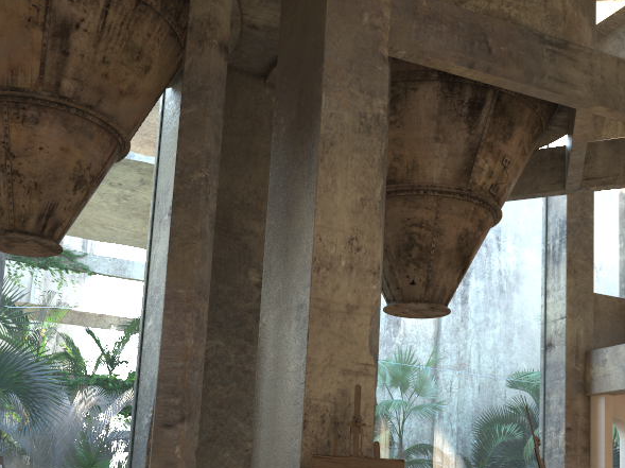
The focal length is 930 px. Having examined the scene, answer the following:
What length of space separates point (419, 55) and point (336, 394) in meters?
3.92

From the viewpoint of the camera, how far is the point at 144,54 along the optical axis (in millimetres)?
9720

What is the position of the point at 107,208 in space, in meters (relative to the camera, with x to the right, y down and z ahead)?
(-11.20, -1.36, 51.27)

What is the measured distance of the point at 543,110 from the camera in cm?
1149

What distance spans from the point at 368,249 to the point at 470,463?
51.1m

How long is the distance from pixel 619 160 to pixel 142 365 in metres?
6.84

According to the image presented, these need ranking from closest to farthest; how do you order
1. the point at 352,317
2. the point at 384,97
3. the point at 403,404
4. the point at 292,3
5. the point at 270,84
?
the point at 352,317, the point at 384,97, the point at 292,3, the point at 270,84, the point at 403,404

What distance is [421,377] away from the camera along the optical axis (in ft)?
169

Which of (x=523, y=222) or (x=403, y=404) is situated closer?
(x=403, y=404)

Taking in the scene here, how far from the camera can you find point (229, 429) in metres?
10.8

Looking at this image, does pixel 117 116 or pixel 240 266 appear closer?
pixel 117 116

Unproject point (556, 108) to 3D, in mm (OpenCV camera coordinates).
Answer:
(3047, -1539, 12049)

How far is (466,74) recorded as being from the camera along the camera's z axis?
32.8ft

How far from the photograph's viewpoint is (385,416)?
52.7 meters

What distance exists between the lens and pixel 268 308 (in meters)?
8.25

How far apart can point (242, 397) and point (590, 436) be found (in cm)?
671

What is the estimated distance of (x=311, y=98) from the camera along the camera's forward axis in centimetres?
820

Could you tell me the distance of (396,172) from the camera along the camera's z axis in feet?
36.0

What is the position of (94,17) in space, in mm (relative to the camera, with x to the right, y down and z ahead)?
(-2087, -2052, 9210)

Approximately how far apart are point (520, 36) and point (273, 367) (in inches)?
186

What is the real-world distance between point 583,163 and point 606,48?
5.13m

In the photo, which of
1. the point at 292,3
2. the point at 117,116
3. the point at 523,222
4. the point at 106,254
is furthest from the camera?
the point at 523,222

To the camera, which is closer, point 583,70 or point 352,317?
point 352,317
